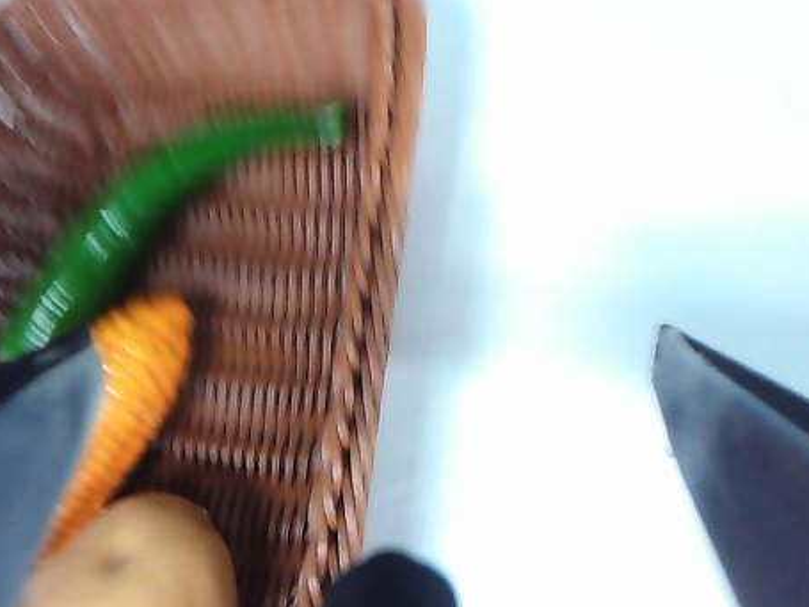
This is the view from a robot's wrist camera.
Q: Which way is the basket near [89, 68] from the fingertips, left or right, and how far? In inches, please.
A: left 4.8 inches
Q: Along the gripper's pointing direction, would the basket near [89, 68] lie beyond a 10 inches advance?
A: no
